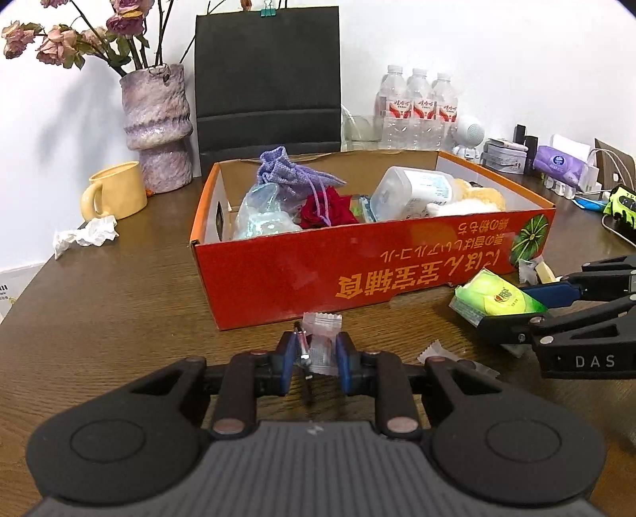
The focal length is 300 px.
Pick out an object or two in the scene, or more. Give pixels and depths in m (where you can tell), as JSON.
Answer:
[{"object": "crumpled clear bluish plastic bag", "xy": [260, 217]}, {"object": "black paper bag", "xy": [268, 84], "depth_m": 0.434}, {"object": "yellow mug", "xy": [115, 195], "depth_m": 0.380}, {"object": "dark brown wood-grain table", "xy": [119, 302], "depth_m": 0.230}, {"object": "lilac knitted drawstring pouch", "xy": [290, 175], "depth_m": 0.261}]

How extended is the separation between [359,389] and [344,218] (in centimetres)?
20.9

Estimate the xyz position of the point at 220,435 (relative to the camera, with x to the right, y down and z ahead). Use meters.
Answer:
(-0.021, 0.037, 0.055)

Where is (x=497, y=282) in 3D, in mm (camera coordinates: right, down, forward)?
(132, 11, 189)

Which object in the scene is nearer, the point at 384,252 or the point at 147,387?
the point at 147,387

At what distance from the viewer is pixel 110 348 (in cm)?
18.4

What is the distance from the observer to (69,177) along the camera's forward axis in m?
0.511

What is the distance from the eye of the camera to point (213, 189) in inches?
10.67

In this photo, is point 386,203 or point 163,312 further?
point 386,203

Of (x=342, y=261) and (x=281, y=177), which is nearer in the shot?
(x=342, y=261)

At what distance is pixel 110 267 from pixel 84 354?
0.136 metres

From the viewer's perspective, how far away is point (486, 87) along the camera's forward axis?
23.00 inches

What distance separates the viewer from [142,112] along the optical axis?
0.395 metres

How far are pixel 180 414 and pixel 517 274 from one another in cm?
30.7

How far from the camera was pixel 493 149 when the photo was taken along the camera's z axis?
25.22 inches

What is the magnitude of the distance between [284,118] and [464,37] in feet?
1.724

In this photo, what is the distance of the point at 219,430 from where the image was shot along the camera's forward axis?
5.6cm

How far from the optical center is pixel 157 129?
0.420 meters
